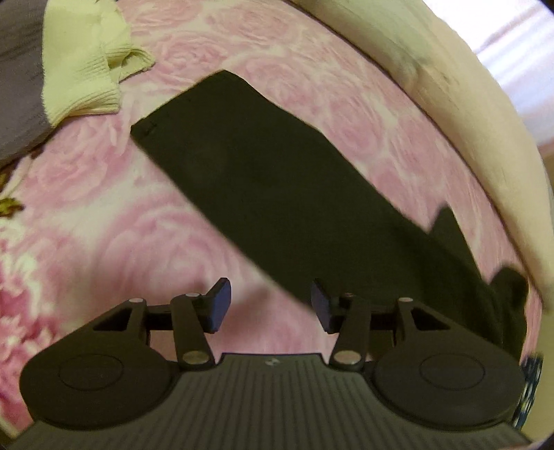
- Tell me the distance from the camera to the pink floral bedspread located at column 104, row 225.
- 17 centimeters.
- What's the distance to the point at column 451, row 159 from the camera position?
- 40 centimeters.
- What's the depth to the point at column 130, row 245?
- 18 centimeters.
- camera distance: the point at column 316, row 129 less than the point at column 121, row 158? Yes or no?
- No.
- What's the depth of the point at column 62, row 245 in this frame?
- 15 centimeters.
- How far apart are the pink floral bedspread located at column 104, row 225 and the point at column 62, row 245 in real space, point to point?
- 4 centimeters.
- Estimate how far from the lens the point at column 82, row 54 is.
- 15 centimeters.
- What's the distance to the point at column 240, row 231 from the camera position?
- 22 centimeters.
